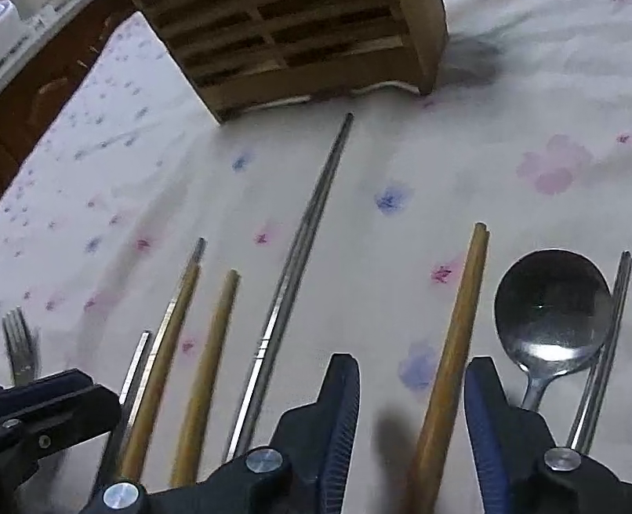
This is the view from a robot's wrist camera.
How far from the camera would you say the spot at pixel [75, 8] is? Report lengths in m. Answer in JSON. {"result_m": 1.109}
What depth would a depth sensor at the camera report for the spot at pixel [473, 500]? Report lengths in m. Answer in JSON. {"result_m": 0.113}
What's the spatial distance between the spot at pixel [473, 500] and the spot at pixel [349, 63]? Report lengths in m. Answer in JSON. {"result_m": 0.202}
